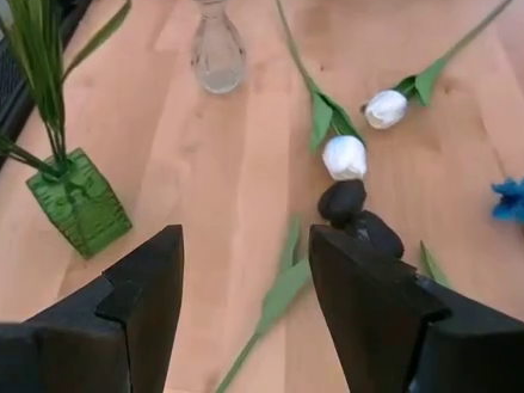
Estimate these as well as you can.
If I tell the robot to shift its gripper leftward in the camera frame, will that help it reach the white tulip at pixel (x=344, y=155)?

no

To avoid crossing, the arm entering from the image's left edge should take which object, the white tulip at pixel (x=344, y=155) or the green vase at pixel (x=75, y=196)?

the green vase

